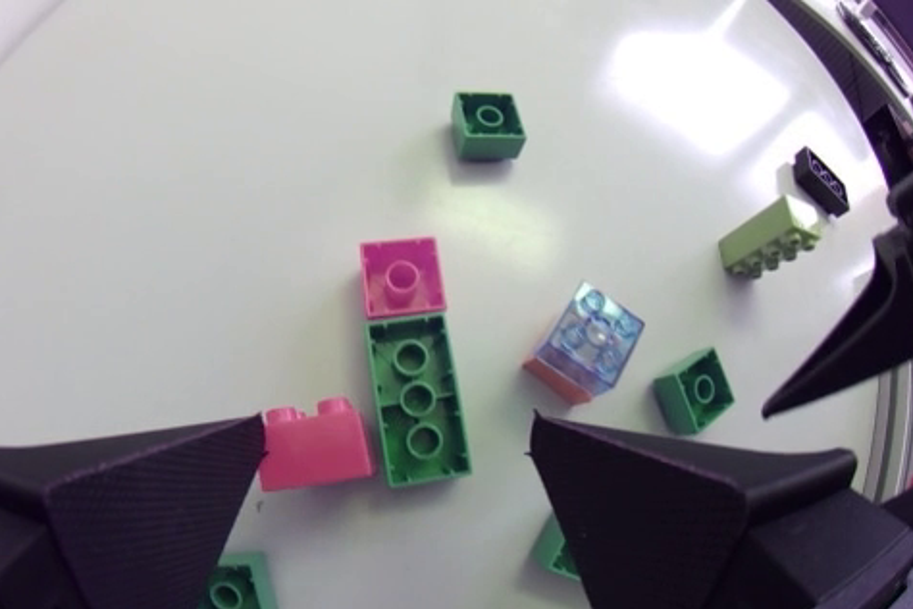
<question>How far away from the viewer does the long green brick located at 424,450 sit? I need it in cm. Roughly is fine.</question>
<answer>Around 16 cm.</answer>
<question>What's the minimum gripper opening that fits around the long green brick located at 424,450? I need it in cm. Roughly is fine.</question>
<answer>roughly 3 cm</answer>
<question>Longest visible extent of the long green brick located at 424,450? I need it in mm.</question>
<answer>I'd say 63 mm.</answer>
